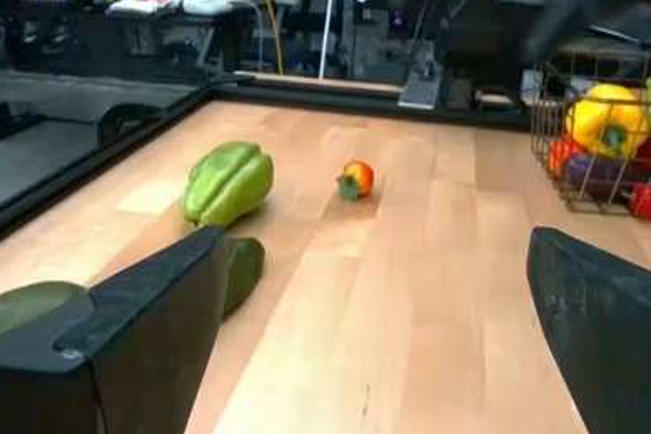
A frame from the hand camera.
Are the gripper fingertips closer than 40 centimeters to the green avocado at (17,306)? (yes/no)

yes

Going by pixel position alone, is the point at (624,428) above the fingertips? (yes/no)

no

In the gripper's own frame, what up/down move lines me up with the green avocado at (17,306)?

12.8 centimeters down

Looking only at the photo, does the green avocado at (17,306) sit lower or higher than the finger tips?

lower

